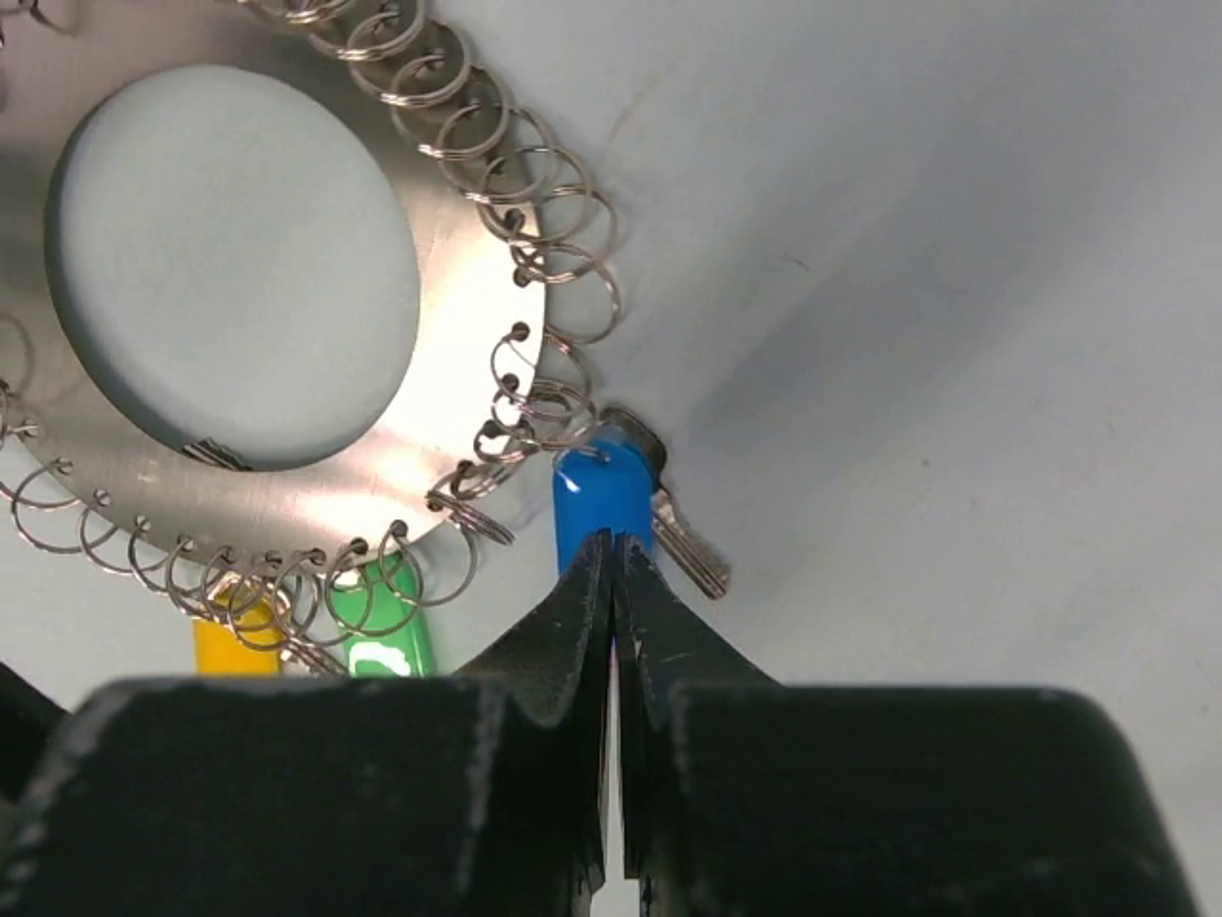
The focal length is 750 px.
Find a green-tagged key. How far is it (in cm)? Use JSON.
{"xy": [396, 654], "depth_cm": 19.2}
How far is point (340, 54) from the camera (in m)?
0.15
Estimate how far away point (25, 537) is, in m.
0.20
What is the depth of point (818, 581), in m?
0.18
